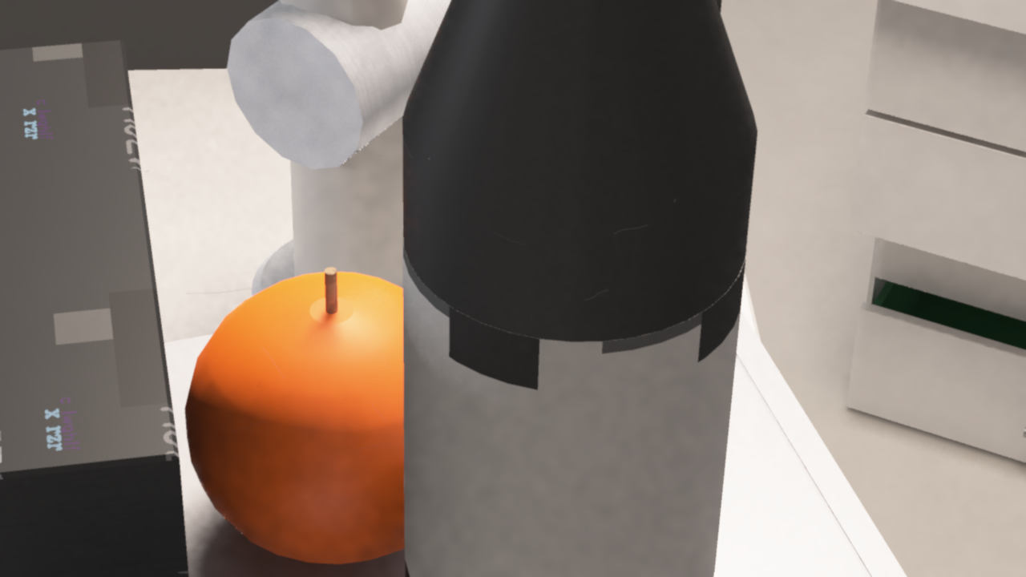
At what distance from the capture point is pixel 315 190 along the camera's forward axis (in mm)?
1030

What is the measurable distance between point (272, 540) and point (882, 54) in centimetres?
173.4

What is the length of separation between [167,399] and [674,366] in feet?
0.281

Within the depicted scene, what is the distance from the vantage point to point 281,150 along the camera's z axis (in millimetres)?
1012

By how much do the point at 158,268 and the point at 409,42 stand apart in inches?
8.41

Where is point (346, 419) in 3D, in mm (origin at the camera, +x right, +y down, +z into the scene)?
(-33, 26, 500)

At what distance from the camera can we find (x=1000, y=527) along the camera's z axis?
2409mm

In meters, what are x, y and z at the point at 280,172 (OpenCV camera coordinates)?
(-0.112, -0.056, 1.208)

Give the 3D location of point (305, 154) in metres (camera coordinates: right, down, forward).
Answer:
(-0.083, -0.054, 1.005)

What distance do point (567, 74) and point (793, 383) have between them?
7.223ft

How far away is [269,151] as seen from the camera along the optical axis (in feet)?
4.009

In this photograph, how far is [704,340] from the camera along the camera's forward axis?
427 millimetres

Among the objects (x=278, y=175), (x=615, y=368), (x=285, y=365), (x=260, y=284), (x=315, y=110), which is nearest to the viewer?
(x=615, y=368)

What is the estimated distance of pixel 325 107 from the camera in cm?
98.5

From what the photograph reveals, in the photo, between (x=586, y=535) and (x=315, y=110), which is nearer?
(x=586, y=535)

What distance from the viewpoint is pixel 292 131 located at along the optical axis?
3.289 ft

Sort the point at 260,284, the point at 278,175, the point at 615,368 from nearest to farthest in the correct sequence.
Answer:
the point at 615,368, the point at 260,284, the point at 278,175

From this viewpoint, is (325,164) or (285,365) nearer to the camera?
(285,365)

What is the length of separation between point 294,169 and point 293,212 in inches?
0.93

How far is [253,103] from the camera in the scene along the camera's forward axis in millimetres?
1007

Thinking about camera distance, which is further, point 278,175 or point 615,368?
point 278,175

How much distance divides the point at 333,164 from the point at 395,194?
4.6cm

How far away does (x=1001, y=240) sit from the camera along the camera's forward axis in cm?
224.6
